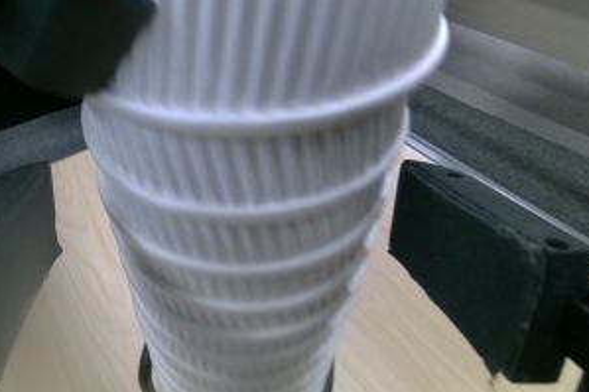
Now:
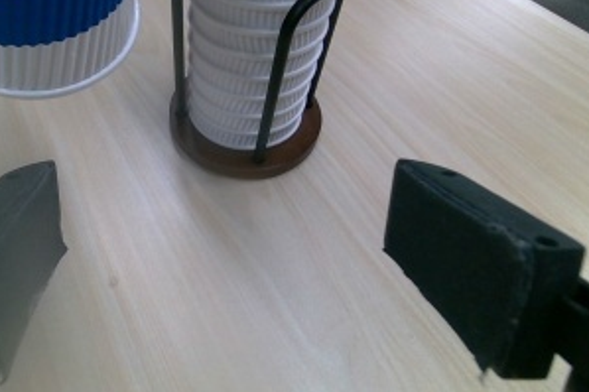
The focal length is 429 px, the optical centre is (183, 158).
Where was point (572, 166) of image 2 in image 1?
out of view
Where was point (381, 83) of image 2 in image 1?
[380, 361]
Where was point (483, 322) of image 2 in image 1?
on the gripper
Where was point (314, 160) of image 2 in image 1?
out of view
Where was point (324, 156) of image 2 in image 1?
out of view
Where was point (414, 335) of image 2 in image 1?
out of view
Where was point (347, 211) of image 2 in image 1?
out of view
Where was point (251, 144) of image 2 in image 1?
out of view
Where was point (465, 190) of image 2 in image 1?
on the gripper
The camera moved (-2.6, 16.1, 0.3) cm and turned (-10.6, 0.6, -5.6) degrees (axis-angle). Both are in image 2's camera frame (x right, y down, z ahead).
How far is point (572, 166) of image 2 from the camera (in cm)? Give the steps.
Match in image 1: out of view, so can't triangulate
Estimated depth ≈ 28.5 cm
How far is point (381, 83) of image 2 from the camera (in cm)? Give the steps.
Match in image 1: (380, 361)
Lens distortion: small
With the camera's turn undone = (380, 361) rotated by (10.6, -0.6, 5.6) degrees = (346, 286)
Disparity in y = 286 - 83 = 203 px
Pixels from centre = 286 - 158 = 128 px
Depth = (focal length · move down - pixels from centre · move ahead) / disparity = (429 · 16.1 - 128 · 0.3) / 203 = (6906.9 - 38.4) / 203 = 6868.5 / 203 = 33.8 cm
